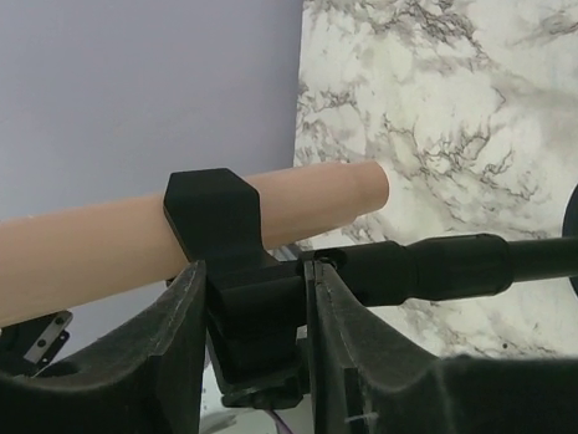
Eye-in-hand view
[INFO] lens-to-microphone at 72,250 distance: 16 centimetres
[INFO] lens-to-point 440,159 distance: 40 centimetres
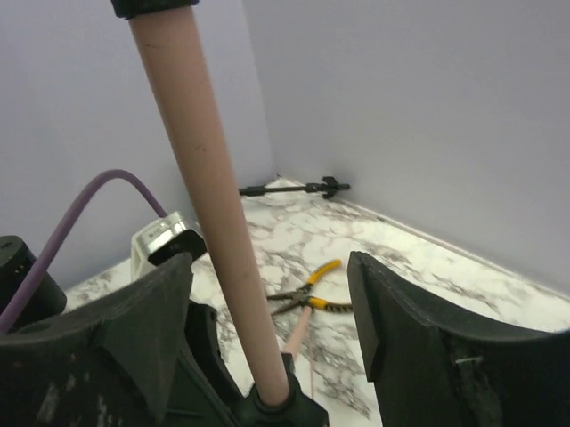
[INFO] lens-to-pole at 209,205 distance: 13 centimetres
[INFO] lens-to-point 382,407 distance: 11 centimetres
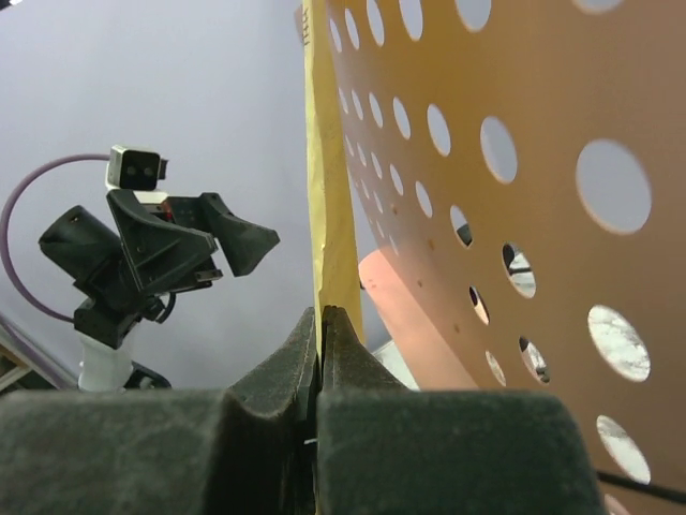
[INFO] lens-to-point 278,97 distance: 80 centimetres
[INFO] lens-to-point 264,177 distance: 84 centimetres
